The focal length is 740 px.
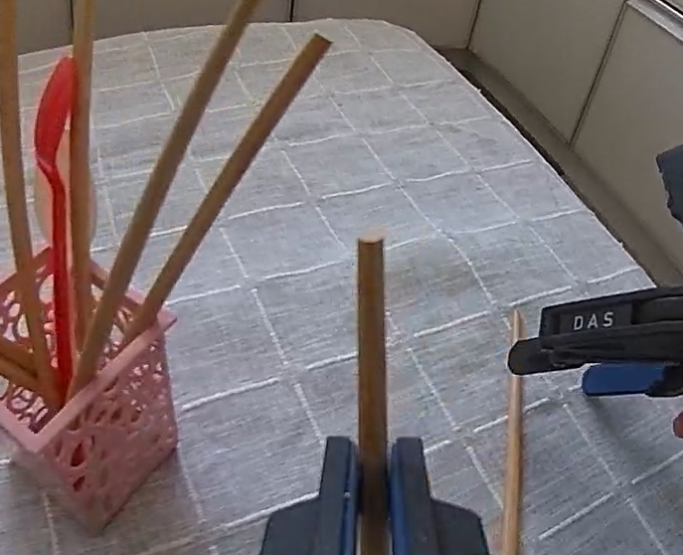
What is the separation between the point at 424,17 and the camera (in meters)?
1.244

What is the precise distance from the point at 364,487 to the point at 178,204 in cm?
37.1

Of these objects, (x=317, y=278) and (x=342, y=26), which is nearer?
(x=317, y=278)

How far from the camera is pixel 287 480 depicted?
0.992ft

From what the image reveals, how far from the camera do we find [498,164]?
0.533 m

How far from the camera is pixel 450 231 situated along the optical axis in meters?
0.457

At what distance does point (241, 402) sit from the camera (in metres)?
0.331

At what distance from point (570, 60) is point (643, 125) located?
0.216 meters

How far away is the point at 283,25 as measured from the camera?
0.658m

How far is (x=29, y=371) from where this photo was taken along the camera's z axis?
0.237m

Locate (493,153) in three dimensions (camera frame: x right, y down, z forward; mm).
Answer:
(134, -111, 547)

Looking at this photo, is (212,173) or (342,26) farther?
(342,26)

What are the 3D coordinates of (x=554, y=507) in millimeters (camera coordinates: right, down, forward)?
(113, 122, 310)

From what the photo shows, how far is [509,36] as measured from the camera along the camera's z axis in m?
1.217

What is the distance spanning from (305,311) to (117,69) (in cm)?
35.3

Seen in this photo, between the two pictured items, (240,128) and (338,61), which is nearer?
(240,128)

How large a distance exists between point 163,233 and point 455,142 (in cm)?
27.1

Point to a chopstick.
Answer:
(371,372)
